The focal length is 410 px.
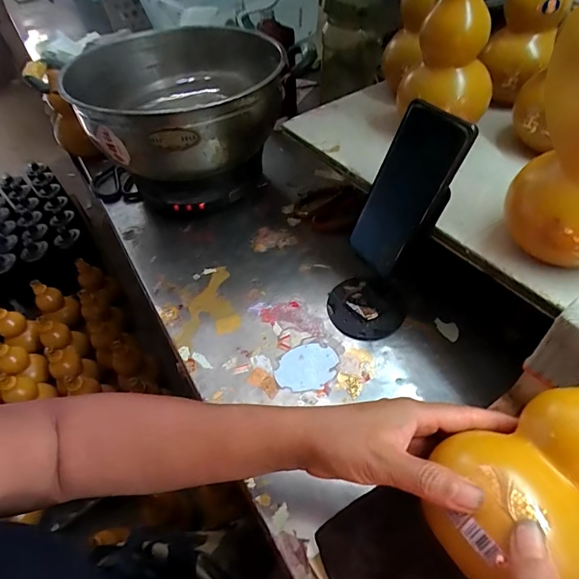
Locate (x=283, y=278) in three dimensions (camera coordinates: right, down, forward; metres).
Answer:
(-0.007, -0.015, 0.541)

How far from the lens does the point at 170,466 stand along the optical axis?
1.026ft

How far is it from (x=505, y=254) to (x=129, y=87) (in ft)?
2.02

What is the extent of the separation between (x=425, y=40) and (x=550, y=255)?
272 millimetres

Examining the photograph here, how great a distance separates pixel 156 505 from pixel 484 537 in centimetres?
75.6

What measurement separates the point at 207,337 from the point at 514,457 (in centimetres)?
33.0

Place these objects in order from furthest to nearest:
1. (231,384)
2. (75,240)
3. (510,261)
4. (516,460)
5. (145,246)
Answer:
1. (75,240)
2. (145,246)
3. (231,384)
4. (510,261)
5. (516,460)

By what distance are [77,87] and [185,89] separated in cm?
28.6

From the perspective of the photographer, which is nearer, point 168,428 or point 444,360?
point 168,428

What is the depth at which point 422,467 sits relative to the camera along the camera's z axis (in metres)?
0.24

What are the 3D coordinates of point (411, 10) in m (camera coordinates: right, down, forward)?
(0.151, -0.345, 0.505)

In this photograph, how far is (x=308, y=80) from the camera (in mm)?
847

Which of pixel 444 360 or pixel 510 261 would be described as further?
pixel 444 360

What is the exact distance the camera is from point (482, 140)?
1.535 feet

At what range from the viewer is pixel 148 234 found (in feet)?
2.03

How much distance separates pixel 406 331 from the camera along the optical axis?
1.535 ft

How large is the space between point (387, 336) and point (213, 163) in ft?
1.07

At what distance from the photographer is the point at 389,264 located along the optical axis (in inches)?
16.63

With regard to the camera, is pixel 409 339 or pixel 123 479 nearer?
pixel 123 479

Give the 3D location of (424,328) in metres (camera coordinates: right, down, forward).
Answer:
(0.156, 0.045, 0.470)

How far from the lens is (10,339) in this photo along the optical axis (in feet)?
3.35

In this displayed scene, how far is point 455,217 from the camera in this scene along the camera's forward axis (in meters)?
0.40

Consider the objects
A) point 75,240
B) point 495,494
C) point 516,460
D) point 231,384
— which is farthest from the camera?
point 75,240
